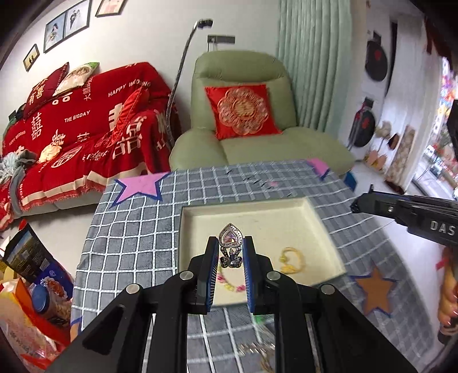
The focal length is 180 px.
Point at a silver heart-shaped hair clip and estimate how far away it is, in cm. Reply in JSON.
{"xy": [230, 242], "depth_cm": 12.6}
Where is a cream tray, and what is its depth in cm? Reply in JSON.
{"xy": [252, 211], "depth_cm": 39.7}
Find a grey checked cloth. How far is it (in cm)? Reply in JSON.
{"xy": [137, 229], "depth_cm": 35.1}
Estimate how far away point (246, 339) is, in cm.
20.1
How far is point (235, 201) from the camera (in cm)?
38.5
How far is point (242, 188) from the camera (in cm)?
46.4
